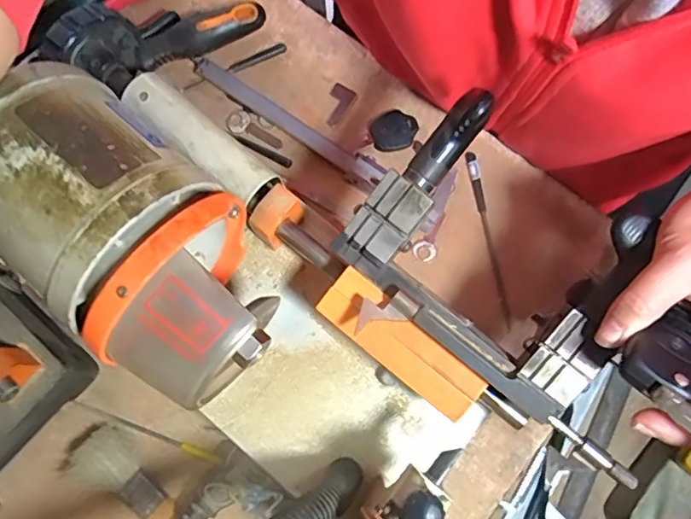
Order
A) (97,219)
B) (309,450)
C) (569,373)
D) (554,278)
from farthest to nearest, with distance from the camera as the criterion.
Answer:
(554,278), (309,450), (569,373), (97,219)

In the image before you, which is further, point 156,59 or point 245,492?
point 156,59

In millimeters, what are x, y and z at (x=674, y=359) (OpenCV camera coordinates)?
(145, 44, 248)

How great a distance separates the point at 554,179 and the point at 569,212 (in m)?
0.028

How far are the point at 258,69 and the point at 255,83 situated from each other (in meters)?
0.013

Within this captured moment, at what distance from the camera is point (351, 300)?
31.3 centimetres

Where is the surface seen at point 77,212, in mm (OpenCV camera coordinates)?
(-121, -21, 253)

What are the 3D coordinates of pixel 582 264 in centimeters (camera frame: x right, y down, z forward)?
(17.8, 0.4, 42.3)

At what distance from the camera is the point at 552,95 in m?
0.301

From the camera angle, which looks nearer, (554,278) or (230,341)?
(230,341)

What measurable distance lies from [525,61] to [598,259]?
0.638ft

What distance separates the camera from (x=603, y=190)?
43.9 cm

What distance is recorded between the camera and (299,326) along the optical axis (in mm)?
368

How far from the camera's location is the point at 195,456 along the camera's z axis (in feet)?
1.300

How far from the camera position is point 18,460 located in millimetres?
394

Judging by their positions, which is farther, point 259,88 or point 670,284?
point 259,88

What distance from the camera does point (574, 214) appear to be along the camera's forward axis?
0.430m

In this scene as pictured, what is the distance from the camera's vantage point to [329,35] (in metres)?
0.463

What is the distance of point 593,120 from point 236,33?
0.288 meters

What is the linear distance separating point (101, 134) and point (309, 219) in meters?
0.149

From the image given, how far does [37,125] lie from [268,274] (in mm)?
162

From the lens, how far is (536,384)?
29.1 cm

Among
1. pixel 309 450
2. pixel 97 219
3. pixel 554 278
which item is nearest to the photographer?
pixel 97 219
